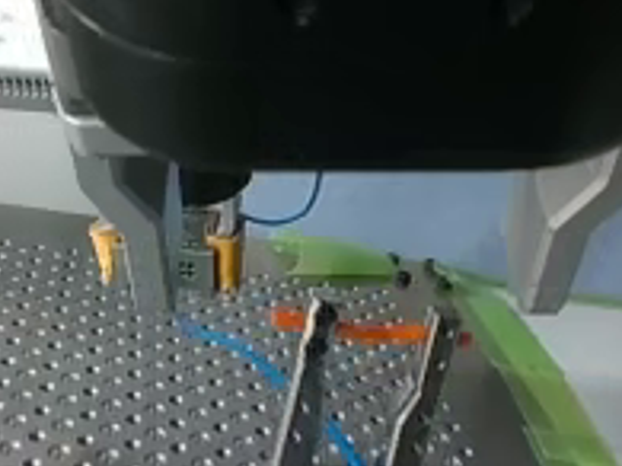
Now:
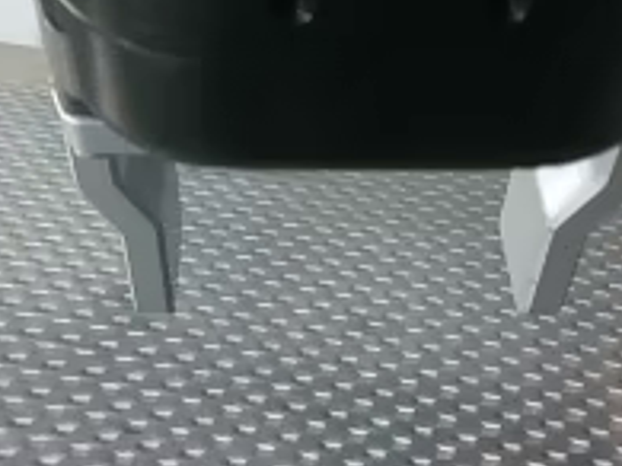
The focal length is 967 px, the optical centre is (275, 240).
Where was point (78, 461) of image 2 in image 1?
out of view
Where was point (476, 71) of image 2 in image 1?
on the gripper
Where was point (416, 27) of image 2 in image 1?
on the gripper
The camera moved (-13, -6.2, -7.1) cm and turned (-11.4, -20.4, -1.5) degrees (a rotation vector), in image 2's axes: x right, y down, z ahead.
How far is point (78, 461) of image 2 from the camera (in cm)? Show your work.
Same point in image 1: out of view, so can't triangulate
Depth ≈ 42.5 cm
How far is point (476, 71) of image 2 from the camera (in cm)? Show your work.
Same point in image 1: it moves with the camera, so can't triangulate
Depth ≈ 8.3 cm
